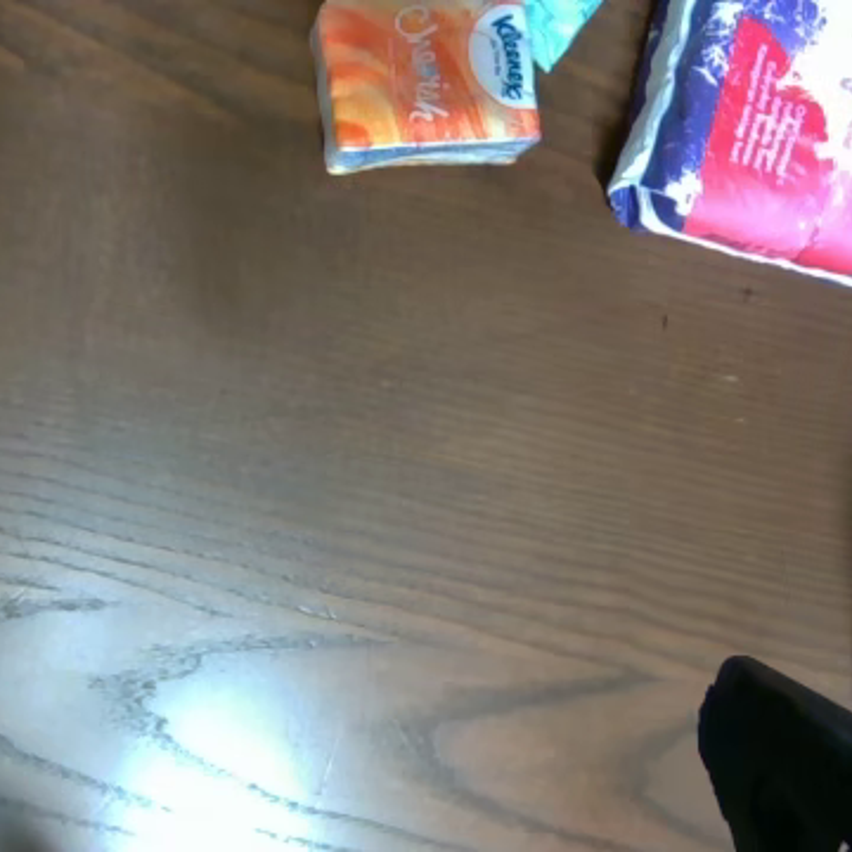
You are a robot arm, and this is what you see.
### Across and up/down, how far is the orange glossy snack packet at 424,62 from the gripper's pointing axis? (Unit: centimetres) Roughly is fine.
3cm to the right / 7cm up

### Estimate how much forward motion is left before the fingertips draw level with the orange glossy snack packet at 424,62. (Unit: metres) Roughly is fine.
0.21m

